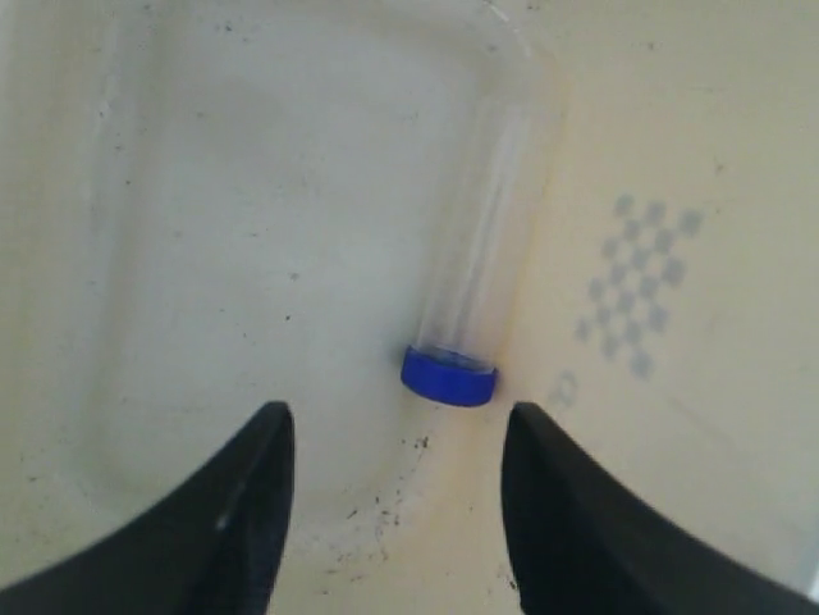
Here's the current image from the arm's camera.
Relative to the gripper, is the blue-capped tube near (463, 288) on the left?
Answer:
No.
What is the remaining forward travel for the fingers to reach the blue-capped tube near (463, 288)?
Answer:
The approach depth from the fingertips to the blue-capped tube near (463, 288) is about 12.2 centimetres.
